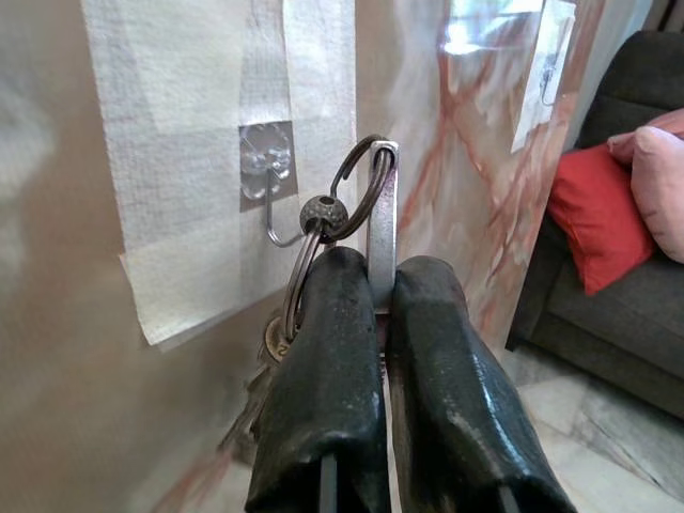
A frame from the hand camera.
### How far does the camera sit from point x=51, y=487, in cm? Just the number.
12

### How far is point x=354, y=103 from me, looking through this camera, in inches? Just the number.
6

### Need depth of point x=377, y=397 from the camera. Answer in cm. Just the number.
6

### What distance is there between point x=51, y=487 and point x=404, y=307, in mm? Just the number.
111

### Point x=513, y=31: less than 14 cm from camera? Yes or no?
no

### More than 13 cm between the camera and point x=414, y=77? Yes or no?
yes

